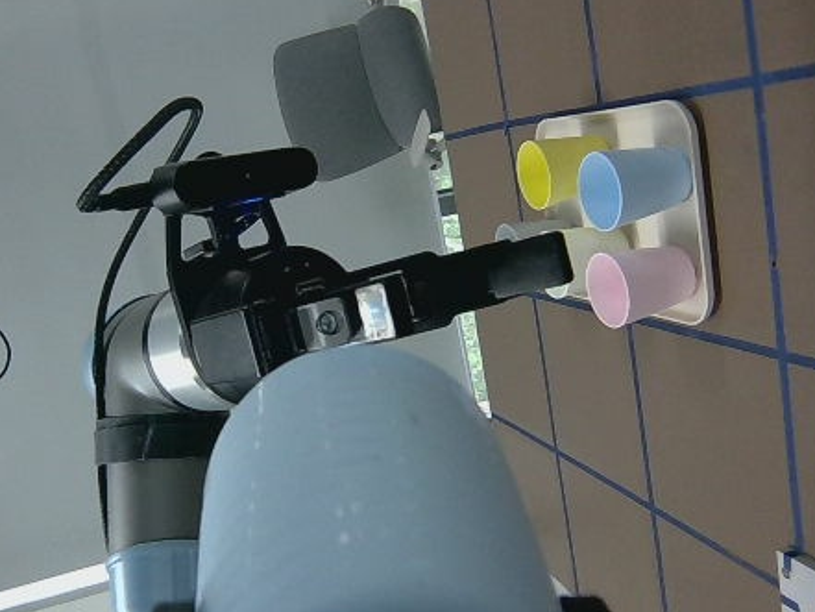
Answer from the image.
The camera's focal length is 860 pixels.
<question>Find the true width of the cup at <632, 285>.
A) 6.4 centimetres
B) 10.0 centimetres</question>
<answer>A</answer>
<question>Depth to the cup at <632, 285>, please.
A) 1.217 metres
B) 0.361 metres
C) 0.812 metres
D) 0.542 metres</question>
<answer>C</answer>
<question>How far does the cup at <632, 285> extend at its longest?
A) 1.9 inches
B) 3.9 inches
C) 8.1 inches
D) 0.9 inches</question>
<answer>B</answer>
